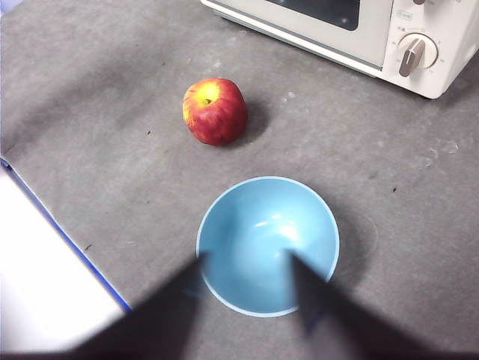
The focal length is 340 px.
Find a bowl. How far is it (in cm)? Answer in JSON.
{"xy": [268, 217], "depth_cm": 33.9}
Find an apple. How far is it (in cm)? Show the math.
Position in the image: (215, 110)
Opposite edges: (215, 78), (215, 145)
Size in pixels = 145 - 78 = 67 px
Physical size ~ 7.3 cm
Distance = focal length * physical size / size in pixels = 340 * 7.3 / 67 = 37.0 cm
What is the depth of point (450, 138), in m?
0.352
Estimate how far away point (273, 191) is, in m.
0.323
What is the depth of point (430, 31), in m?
0.290
